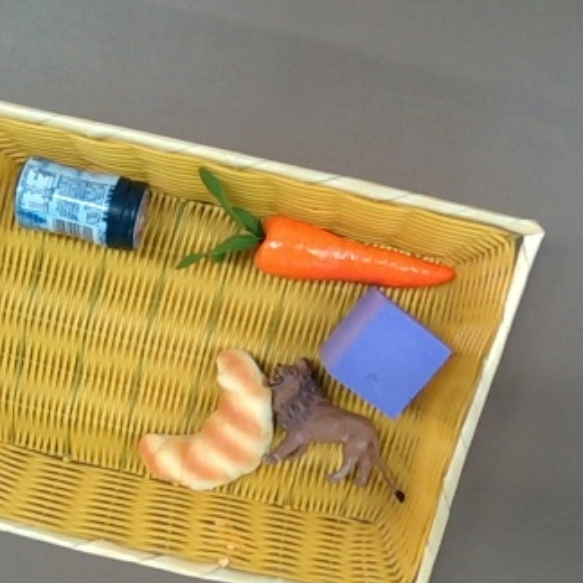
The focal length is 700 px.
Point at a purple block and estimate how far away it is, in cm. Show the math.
Location: (382, 351)
Endpoints: (342, 320), (421, 388)
Size in the image = sqrt((421 - 342)^2 + (388 - 320)^2) = 104 px
Actual size ≈ 7.4 cm
Depth = focal length * actual size / size in the image = 700 * 7.4 / 104 = 49.8 cm
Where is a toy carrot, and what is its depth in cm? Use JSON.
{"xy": [294, 251], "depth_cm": 47.3}
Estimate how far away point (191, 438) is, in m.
0.52
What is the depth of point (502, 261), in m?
0.47
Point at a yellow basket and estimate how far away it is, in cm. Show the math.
Location: (58, 349)
Endpoints: (148, 564), (240, 155)
Size in the image = sqrt((240 - 148)^2 + (564 - 155)^2) = 419 px
Actual size ≈ 28.9 cm
Depth = focal length * actual size / size in the image = 700 * 28.9 / 419 = 48.3 cm
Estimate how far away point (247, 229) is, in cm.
48.3
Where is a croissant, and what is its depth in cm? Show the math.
Location: (225, 450)
Endpoints: (172, 481), (263, 382)
Size in the image = sqrt((263 - 172)^2 + (481 - 382)^2) = 134 px
Actual size ≈ 10.2 cm
Depth = focal length * actual size / size in the image = 700 * 10.2 / 134 = 53.3 cm
